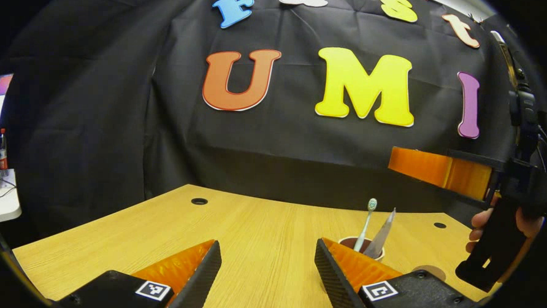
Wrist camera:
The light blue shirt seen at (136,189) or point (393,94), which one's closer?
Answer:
No light blue shirt in view
